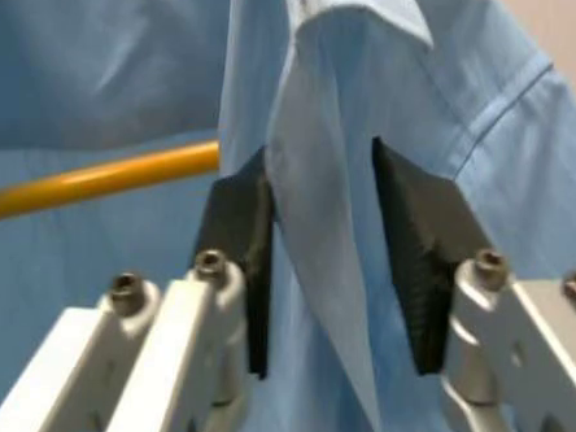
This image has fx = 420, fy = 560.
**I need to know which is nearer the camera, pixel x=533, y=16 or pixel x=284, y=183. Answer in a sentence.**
In this photo, of pixel x=533, y=16 and pixel x=284, y=183, the one closer to the camera is pixel x=284, y=183.

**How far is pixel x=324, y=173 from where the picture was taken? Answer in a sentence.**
The z-distance from the camera to pixel x=324, y=173 is 122 mm.

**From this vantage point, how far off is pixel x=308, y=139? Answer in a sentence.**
The distance from the camera to pixel x=308, y=139 is 117 mm.

